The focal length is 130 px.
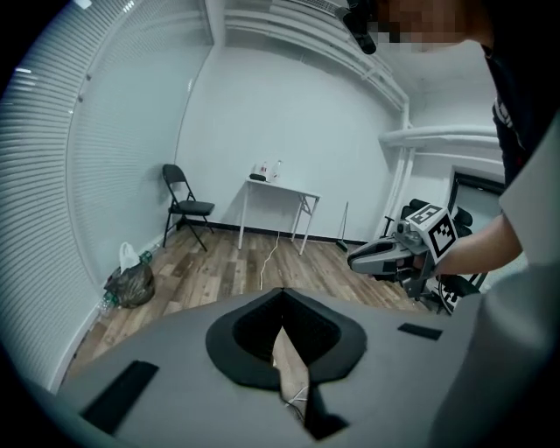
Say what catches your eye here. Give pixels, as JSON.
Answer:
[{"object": "white bench", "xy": [281, 185]}]

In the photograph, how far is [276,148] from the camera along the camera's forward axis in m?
1.56

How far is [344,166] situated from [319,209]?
0.78 m

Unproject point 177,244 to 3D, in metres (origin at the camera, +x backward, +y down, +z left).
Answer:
(-1.180, 0.231, 1.101)

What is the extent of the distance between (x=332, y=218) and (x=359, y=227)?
719 mm

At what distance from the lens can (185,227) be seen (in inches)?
62.27

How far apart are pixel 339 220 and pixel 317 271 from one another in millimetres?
1180

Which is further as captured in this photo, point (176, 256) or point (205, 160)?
point (205, 160)

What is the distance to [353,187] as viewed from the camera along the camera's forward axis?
79.38 inches

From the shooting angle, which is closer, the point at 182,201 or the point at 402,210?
the point at 182,201

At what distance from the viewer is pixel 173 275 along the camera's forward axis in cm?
81.5

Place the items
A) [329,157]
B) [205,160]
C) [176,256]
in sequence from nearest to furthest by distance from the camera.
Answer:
1. [176,256]
2. [205,160]
3. [329,157]

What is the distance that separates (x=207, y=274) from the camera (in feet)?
3.11

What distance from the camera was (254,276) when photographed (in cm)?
108.6

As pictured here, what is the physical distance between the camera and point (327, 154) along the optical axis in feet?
5.69

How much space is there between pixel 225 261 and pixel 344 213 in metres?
1.96

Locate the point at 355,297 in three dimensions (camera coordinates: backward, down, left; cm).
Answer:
(-106.3, 70.7, -70.7)

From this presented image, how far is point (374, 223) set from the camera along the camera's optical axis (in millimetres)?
2431
